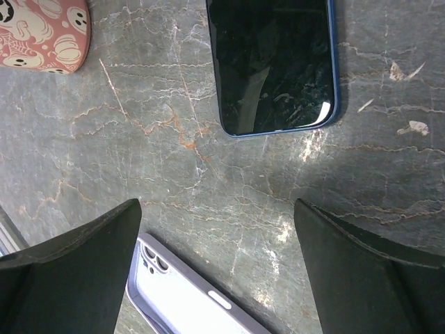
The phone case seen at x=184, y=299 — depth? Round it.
Close to 22 cm.
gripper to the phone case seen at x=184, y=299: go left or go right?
Left, as far as I can tell.
